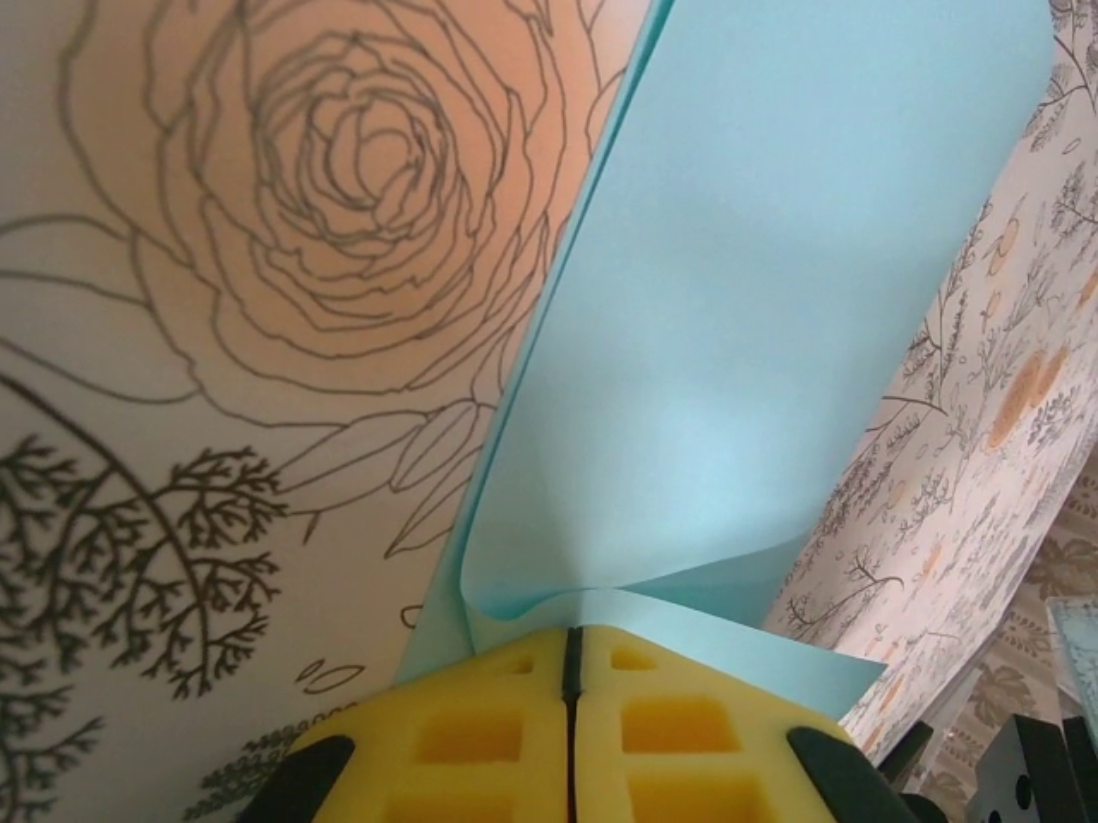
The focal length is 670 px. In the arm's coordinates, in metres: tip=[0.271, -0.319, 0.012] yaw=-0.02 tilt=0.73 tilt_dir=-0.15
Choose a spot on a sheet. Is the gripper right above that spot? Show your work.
Sheet: pixel (772, 309)
Going straight down, the gripper lands at: (561, 651)
Offset right in the image ≈ 0.042 m
Offset up in the image ≈ 0.041 m
Image right, in the arm's axes = (cos(yaw), sin(yaw)) = (cos(-0.02), sin(-0.02)) = (1.000, -0.020)
Image up, in the arm's axes = (-sin(yaw), cos(yaw)) = (0.020, 1.000)
Move = offset right × image right + offset up × image up = 0.042 × (1.000, -0.020) + 0.041 × (0.020, 1.000) = (0.043, 0.040) m
Target = tip + move = (0.271, -0.319) + (0.043, 0.040) = (0.314, -0.279) m
Distance to move = √(0.043² + 0.040²) = 0.059 m
Lined up (within 0.02 m)? 0.059 ≥ 0.02, so no
